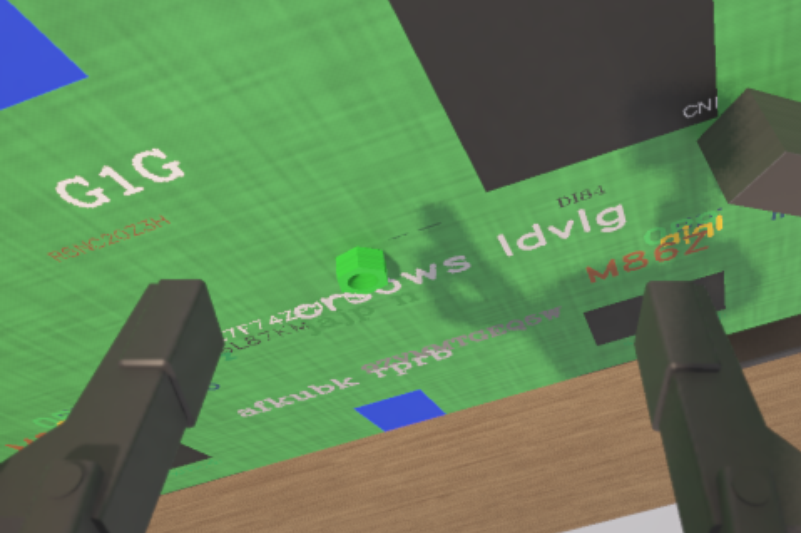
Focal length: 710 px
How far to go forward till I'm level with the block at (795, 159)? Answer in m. 0.107
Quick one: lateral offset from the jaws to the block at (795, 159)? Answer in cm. right by 11.4
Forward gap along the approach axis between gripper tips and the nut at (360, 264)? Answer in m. 0.116
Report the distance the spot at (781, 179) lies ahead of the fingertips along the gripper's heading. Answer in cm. 10.9
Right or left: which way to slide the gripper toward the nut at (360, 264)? left
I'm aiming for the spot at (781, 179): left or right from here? right
